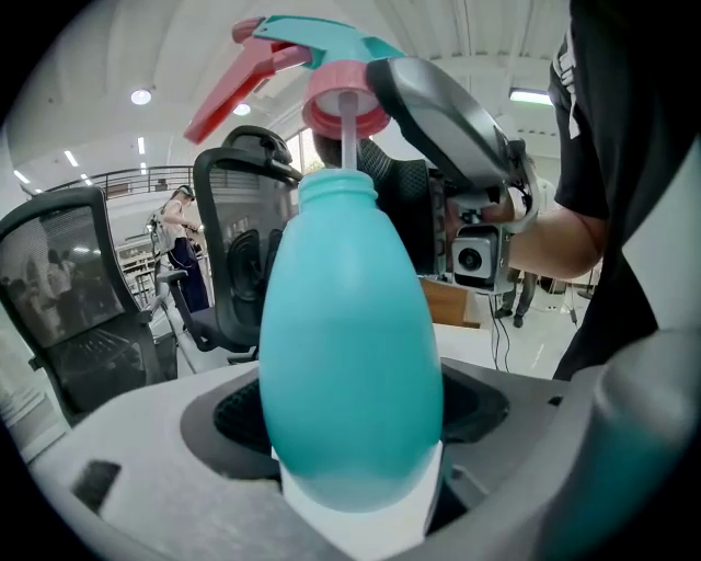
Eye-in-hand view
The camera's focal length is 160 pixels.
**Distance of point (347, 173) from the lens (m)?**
0.078 m

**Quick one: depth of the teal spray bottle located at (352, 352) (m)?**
0.056 m

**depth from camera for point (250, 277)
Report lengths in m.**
0.547 m

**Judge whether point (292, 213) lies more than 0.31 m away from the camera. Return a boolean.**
True

